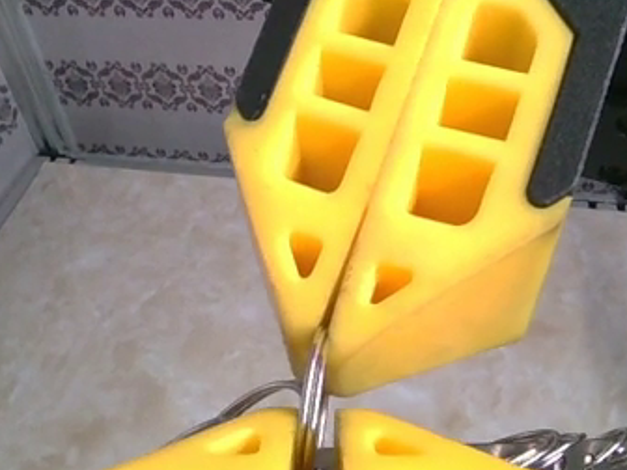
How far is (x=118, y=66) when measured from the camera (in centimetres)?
88.3

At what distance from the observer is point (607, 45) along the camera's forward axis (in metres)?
0.099

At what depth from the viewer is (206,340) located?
71.6 centimetres

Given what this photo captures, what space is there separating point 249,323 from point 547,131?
0.640m

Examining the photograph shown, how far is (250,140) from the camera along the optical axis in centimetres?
10.7

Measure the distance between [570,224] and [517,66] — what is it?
27.70 inches

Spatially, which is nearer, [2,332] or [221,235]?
[2,332]

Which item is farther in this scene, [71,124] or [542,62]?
[71,124]

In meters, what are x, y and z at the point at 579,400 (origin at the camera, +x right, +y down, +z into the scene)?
(0.226, 0.139, 0.633)

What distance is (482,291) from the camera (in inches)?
3.96

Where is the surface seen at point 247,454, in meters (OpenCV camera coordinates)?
(-0.007, 0.024, 0.081)

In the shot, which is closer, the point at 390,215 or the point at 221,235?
the point at 390,215

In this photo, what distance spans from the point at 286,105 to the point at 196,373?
0.610 meters

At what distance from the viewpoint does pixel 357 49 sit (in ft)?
0.351

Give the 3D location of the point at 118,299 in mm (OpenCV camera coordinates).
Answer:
(-200, 65, 760)

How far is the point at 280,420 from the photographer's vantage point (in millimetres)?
87

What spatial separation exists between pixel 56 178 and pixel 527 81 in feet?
2.876

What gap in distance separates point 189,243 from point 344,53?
0.714 m

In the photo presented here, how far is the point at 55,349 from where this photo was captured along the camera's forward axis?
2.376 feet

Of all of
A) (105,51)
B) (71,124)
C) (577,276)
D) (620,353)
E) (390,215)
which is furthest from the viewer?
(71,124)

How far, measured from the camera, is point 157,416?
26.14 inches

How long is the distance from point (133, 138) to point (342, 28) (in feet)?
2.941

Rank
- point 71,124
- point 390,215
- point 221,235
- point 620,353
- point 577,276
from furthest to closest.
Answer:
point 71,124 > point 221,235 > point 577,276 > point 620,353 > point 390,215
